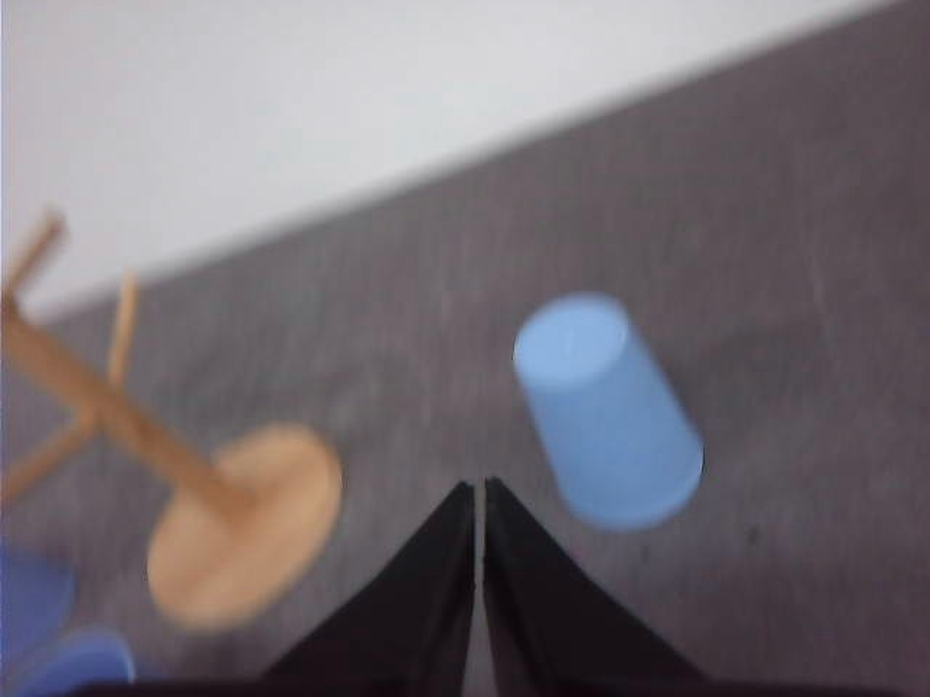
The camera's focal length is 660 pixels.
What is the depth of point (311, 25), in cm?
67.5
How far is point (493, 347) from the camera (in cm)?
50.3
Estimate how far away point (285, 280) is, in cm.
72.1
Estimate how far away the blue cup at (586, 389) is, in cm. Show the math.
Real size ≈ 12.8 cm
Opposite edges: (541, 309), (661, 521)
Size in the image = √((661 - 541)² + (521 - 309)²) = 244 px
Depth = focal length × real size / size in the image = 660 × 12.8 / 244 = 34.6 cm
